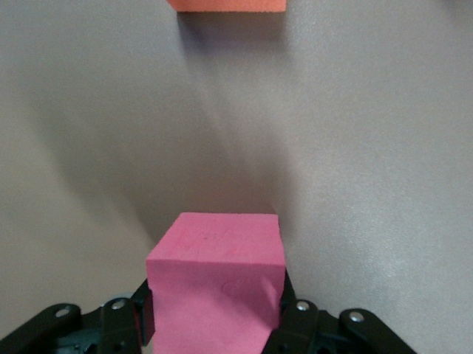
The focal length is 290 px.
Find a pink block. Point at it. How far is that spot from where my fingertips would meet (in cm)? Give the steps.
Where the fingertips would meet: pixel (220, 288), depth ≈ 16.4 cm
Pink block: pixel (216, 267), depth ≈ 12.0 cm
Forward = object depth - fingertip depth = 12.0 - 16.4 = -4.4 cm
Right of the fingertips ≈ 0.1 cm
Down from the fingertips ≈ -2.6 cm
Straight-line distance = √(forward² + right² + down²) = √((-4.4)² + 0.1² + (-2.6)²) = 5.1 cm
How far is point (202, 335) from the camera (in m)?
0.13
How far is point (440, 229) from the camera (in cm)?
16.4
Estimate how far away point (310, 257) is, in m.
0.18
